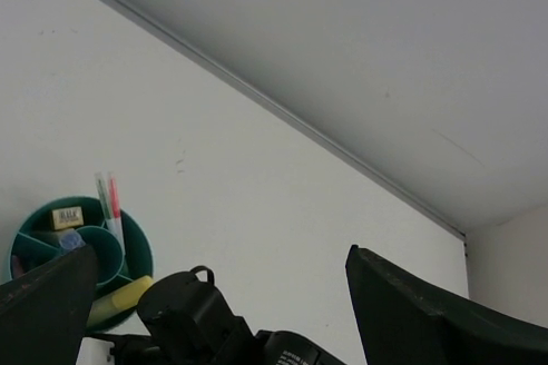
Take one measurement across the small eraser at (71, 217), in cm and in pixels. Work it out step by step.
Actual size ≈ 3.1 cm
Endpoints: (53, 220), (82, 216)
Size in the image = sqrt((82 - 53)^2 + (220 - 216)^2) = 29 px
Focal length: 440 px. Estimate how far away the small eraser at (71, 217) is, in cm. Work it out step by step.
Distance from the camera = focal length * actual size / size in the image = 440 * 3.1 / 29 = 47.0 cm
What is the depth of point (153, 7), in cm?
80.4
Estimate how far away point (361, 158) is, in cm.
101.8
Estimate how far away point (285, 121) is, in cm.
88.2
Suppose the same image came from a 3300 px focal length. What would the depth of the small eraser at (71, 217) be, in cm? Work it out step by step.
Distance from the camera = focal length * actual size / size in the image = 3300 * 3.1 / 29 = 352.8 cm
